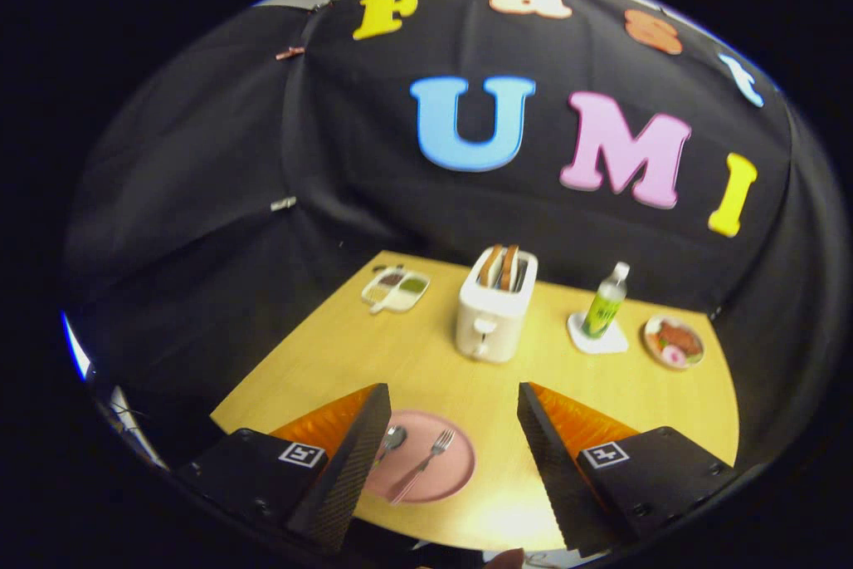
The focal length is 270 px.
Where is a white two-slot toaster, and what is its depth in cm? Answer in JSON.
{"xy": [496, 313], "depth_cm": 44.8}
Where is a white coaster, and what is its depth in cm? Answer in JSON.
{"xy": [602, 345], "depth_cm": 55.6}
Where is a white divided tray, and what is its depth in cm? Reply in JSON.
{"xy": [396, 290], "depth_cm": 73.6}
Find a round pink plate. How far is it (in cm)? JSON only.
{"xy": [442, 473], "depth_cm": 30.8}
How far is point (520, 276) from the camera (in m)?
0.549
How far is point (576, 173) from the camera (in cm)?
61.5
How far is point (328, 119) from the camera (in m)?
0.664
